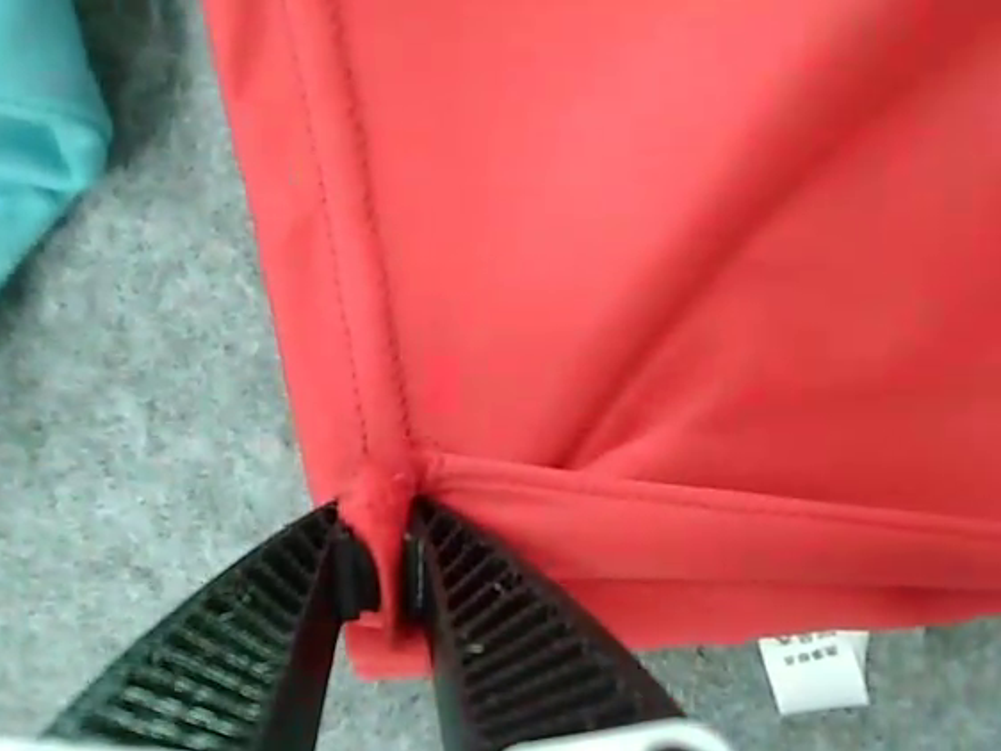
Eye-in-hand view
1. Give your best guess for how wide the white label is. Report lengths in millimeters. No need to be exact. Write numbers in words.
Fifteen millimetres.
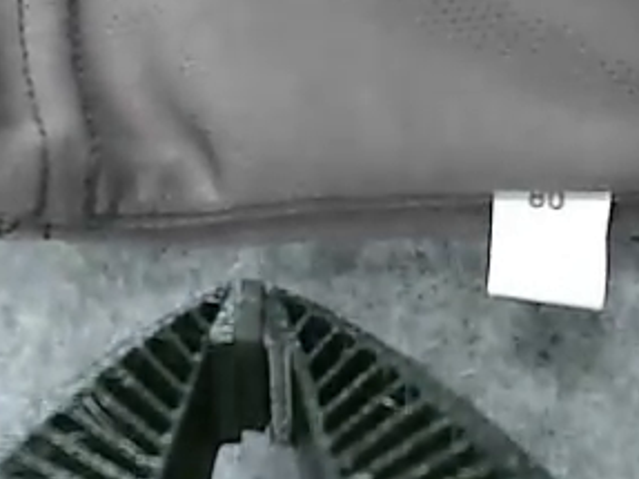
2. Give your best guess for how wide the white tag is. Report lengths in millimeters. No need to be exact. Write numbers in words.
Fourteen millimetres.
